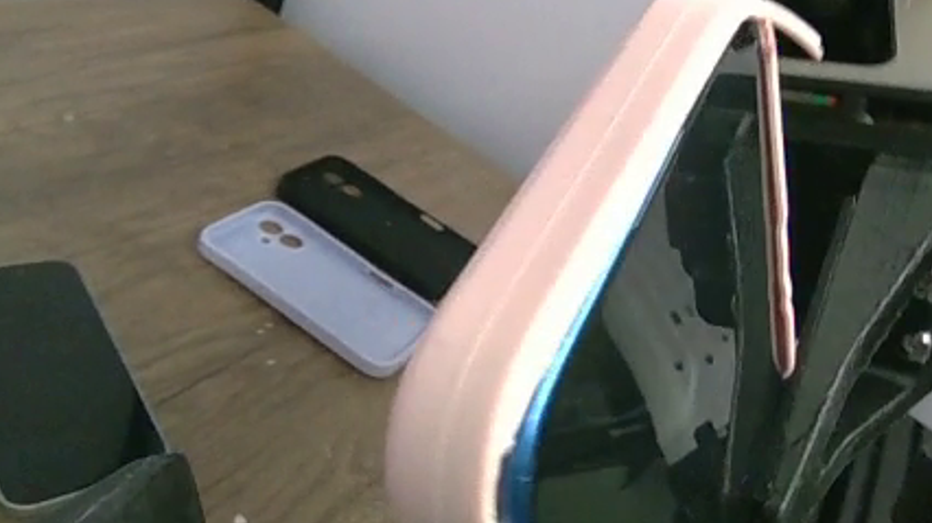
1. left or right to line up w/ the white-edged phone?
left
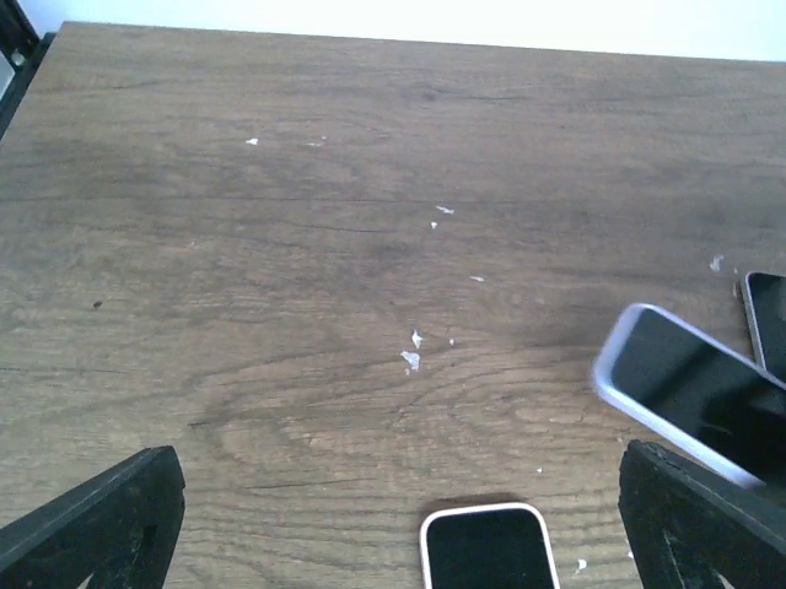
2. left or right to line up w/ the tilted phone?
right
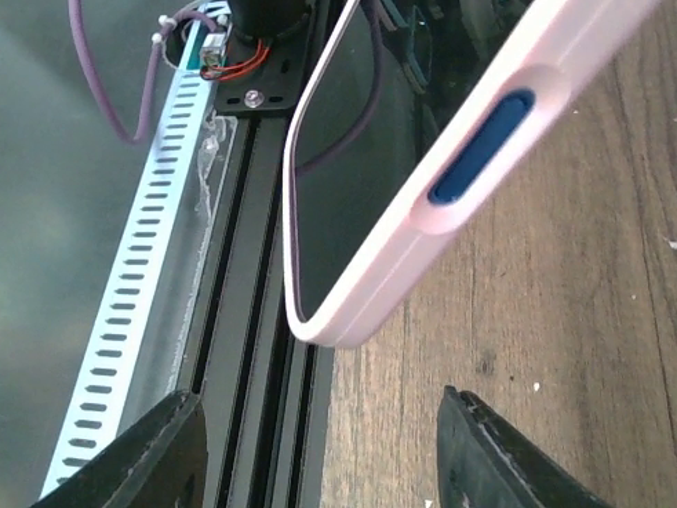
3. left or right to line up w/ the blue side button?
right
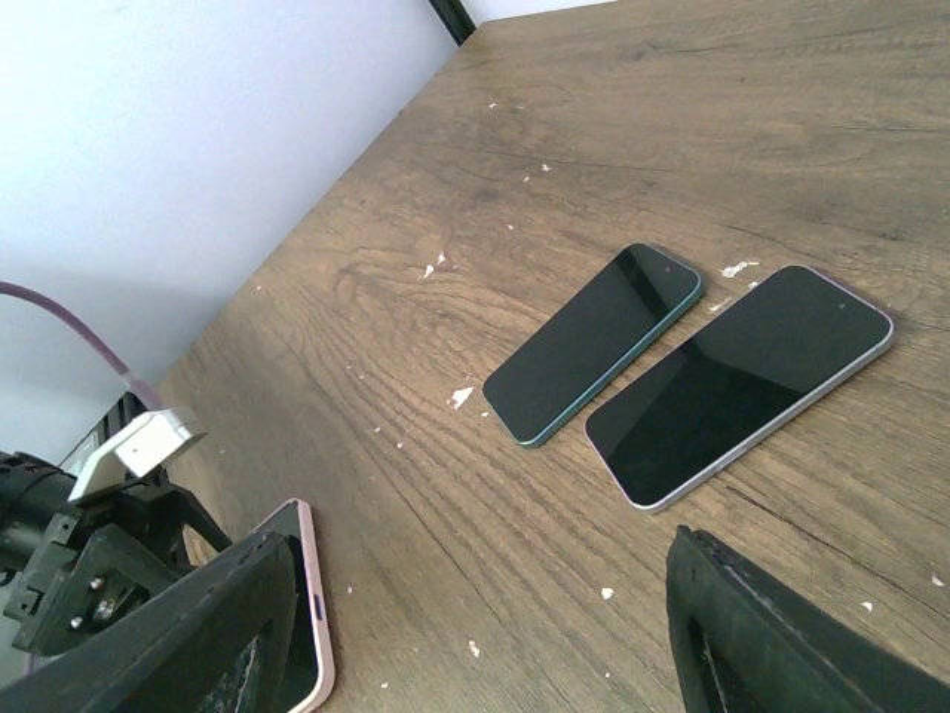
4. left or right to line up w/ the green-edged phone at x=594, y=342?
right
